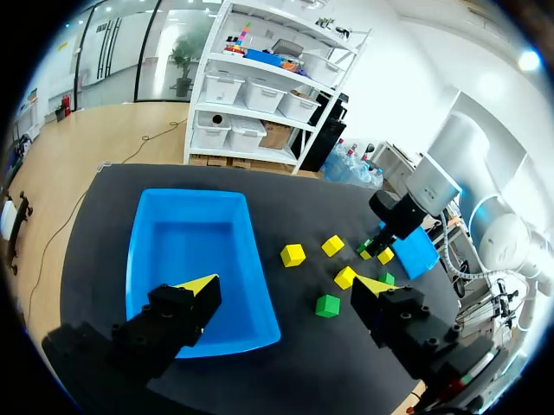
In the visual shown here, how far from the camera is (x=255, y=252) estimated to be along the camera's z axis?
0.780 feet

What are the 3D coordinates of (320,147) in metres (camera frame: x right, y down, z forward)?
(0.379, -0.693, 1.861)

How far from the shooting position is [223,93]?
1103 millimetres

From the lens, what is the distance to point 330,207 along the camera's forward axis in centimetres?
49.6

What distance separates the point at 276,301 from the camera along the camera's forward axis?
0.875 feet

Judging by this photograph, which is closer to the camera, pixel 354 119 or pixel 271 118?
pixel 271 118

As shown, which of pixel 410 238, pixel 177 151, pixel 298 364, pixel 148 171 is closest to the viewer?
pixel 298 364

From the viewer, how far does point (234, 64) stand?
3.987 ft

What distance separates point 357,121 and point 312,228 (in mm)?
2446

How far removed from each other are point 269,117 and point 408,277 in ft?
4.555

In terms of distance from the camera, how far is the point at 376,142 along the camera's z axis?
258.8 cm

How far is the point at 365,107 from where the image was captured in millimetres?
2081

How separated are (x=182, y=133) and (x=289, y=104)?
1228 millimetres

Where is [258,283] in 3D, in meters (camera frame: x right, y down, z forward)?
(-0.034, 0.090, 0.215)

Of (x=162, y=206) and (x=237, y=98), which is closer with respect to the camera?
(x=162, y=206)

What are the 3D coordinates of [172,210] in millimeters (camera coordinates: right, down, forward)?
(-185, -2, 259)

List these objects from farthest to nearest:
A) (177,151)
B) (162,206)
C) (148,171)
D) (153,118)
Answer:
(153,118) > (177,151) > (148,171) > (162,206)

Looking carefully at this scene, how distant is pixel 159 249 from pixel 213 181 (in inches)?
7.79

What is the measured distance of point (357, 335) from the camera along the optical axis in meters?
0.266

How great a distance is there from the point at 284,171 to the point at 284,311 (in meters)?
1.723

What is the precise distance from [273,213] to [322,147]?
1689 mm

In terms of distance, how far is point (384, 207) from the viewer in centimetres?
33.0
